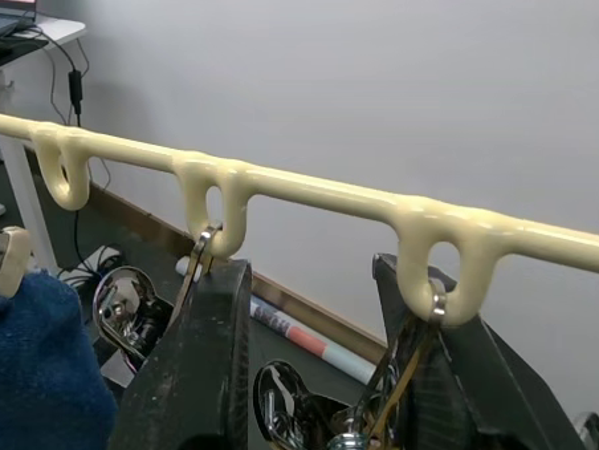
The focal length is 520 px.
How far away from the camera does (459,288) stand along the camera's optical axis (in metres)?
0.07

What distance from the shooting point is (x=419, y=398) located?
0.254 feet

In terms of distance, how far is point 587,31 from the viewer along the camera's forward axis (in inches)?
25.63

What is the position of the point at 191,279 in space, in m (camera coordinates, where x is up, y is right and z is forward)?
(-0.009, -0.019, 0.089)

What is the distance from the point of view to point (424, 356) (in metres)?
0.08

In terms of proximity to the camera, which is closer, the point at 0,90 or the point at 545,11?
the point at 545,11

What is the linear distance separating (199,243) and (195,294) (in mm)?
12

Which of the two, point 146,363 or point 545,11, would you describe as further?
point 545,11

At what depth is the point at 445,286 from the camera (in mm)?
79

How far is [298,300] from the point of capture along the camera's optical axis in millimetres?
1134

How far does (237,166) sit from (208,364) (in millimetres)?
31

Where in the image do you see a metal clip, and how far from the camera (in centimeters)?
[342, 433], 8.4 centimeters

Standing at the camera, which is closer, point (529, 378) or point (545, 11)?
point (529, 378)

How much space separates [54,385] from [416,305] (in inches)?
5.84

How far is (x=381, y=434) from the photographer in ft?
0.26

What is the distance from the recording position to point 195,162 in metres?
0.08

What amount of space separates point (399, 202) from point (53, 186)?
6.5 cm

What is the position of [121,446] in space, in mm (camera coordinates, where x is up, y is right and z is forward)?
(-26, -21, 60)
